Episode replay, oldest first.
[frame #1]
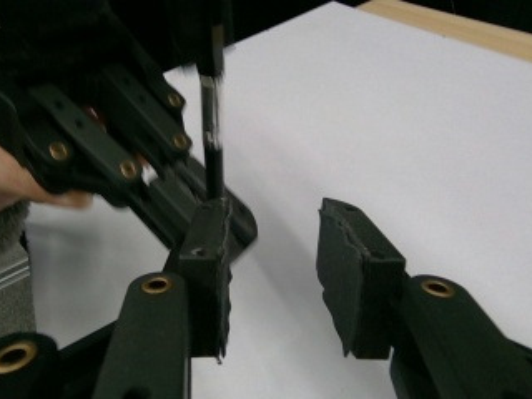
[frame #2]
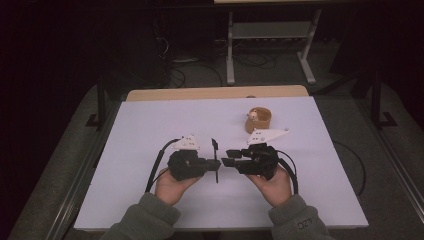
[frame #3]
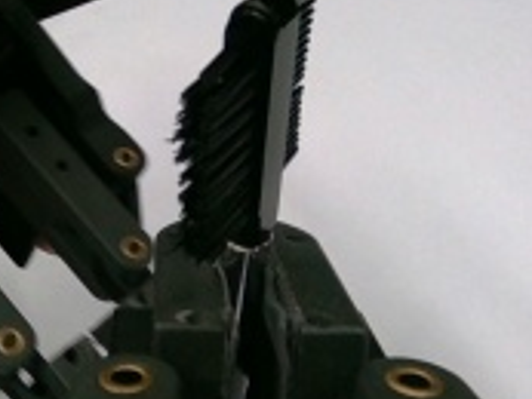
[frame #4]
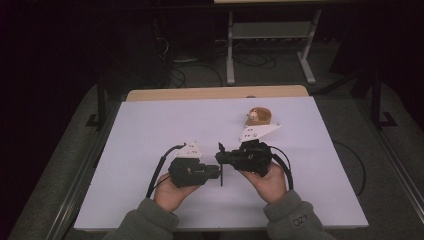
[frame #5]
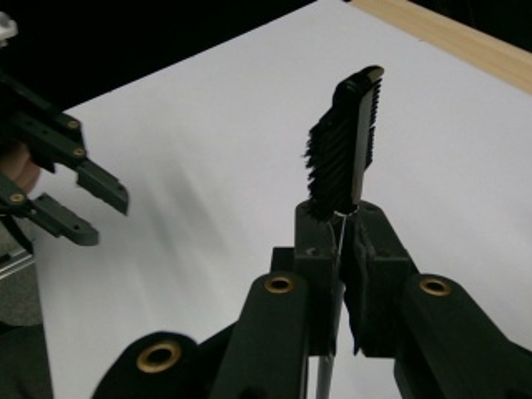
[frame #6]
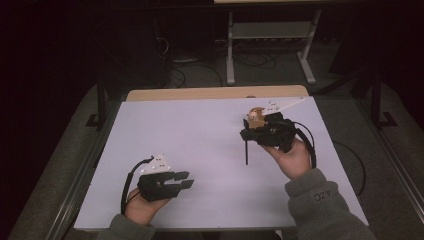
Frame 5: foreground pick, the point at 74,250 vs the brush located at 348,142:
the brush located at 348,142
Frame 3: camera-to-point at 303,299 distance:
8.2 cm
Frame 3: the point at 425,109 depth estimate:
35.5 cm
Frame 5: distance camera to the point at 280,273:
7.5 cm
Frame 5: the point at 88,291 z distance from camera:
32.3 cm
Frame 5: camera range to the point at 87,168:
25.0 cm
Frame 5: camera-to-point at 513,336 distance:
22.0 cm
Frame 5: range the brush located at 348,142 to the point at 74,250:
34.5 cm
